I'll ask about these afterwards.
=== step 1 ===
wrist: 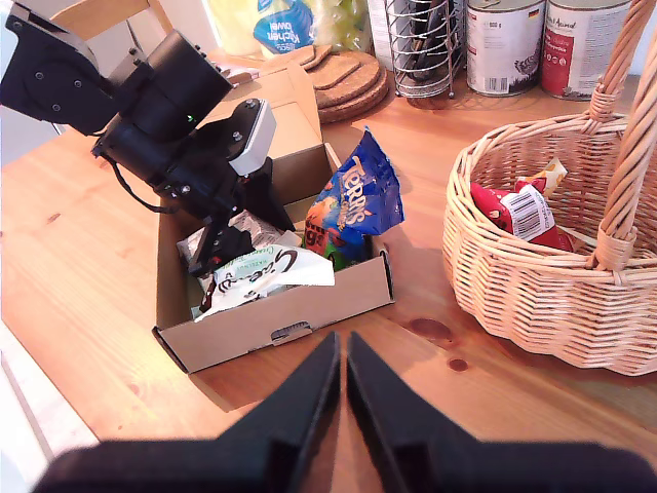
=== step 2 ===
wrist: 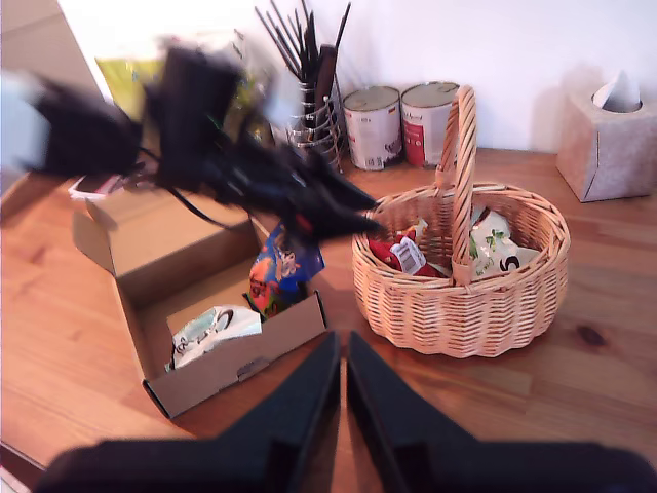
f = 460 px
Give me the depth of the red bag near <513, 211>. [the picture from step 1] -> 33.1 centimeters
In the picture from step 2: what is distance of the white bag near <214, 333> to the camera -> 47.9 centimeters
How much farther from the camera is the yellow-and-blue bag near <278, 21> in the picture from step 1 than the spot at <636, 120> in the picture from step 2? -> 16.2 centimeters
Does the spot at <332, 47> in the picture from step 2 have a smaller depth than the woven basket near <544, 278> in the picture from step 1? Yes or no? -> no
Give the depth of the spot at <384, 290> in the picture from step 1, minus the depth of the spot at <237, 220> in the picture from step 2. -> -24.9 centimeters
